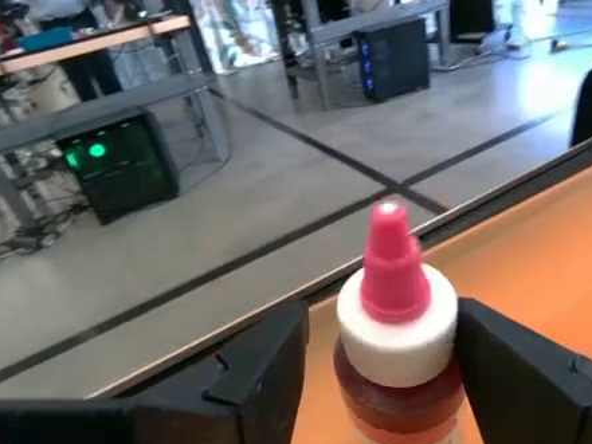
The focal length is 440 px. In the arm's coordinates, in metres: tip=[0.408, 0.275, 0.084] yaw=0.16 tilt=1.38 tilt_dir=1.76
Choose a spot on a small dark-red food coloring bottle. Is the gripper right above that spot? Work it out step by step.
Small dark-red food coloring bottle: at (398, 391)
Where the gripper would land: (383, 321)
Offset right in the picture: about 0.001 m
Offset up in the picture: about -0.017 m
Picture right, in the arm's axes = (cos(yaw), sin(yaw)) = (cos(0.16), sin(0.16)) = (0.987, 0.159)
Picture up, in the arm's axes = (-sin(yaw), cos(yaw)) = (-0.159, 0.987)
Move = offset right * picture right + offset up * picture up = 0.001 * (0.987, 0.159) + (-0.017) * (-0.159, 0.987) = (0.004, -0.017) m
New position = tip + move = (0.408, 0.275) + (0.004, -0.017) = (0.412, 0.258) m
Distance to move = sqrt(0.004^2 + (-0.017)^2) = 0.017 m
Lined up (within 0.02 m)? 0.017 < 0.02, so yes
